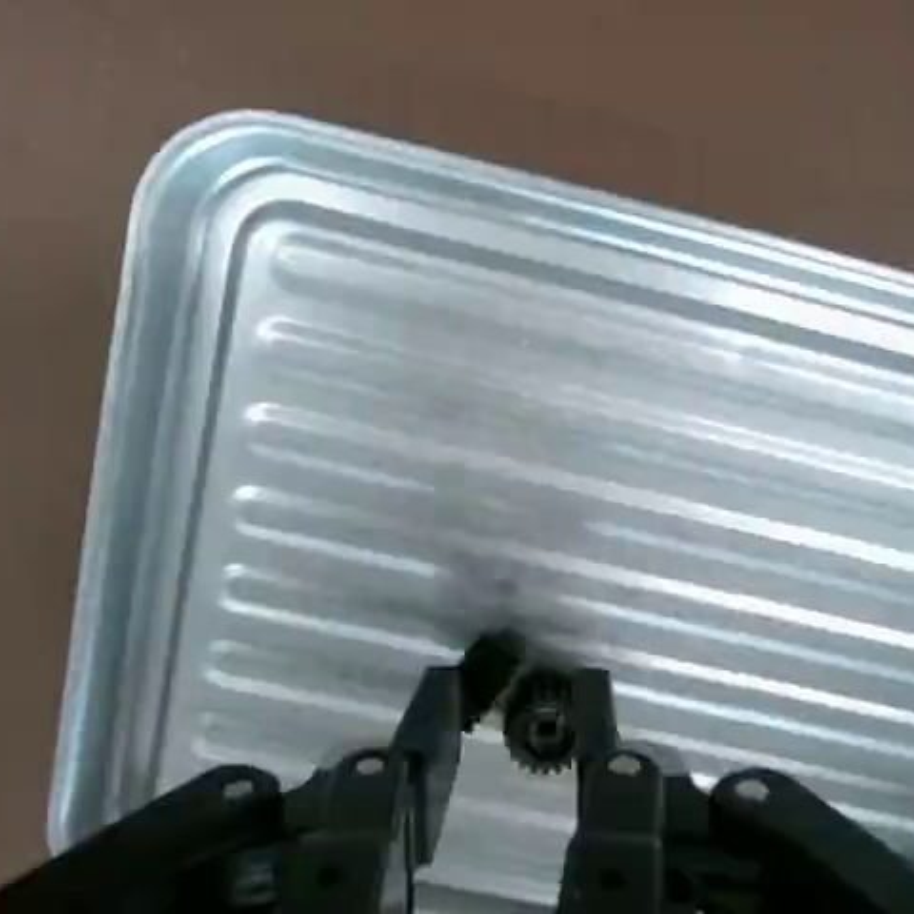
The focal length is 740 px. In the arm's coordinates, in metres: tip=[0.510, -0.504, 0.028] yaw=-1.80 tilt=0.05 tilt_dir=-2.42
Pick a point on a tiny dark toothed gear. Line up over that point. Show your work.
Tiny dark toothed gear: pixel (537, 724)
Where the gripper would land: (523, 655)
Error right in the image ≈ 0.004 m
Error up in the image ≈ -0.013 m
Image right, in the arm's axes = (cos(yaw), sin(yaw)) = (cos(-1.80), sin(-1.80)) = (-0.227, -0.974)
Image up, in the arm's axes = (-sin(yaw), cos(yaw)) = (0.974, -0.227)
Move = error right × image right + error up × image up = 0.004 × (-0.227, -0.974) + (-0.013) × (0.974, -0.227) = (-0.014, -0.001) m
New position = tip + move = (0.510, -0.504) + (-0.014, -0.001) = (0.496, -0.505) m
Length of the move = √((-0.014)² + (-0.001)²) = 0.014 m
Lined up before the move (within 0.02 m)? 0.014 < 0.02, so yes
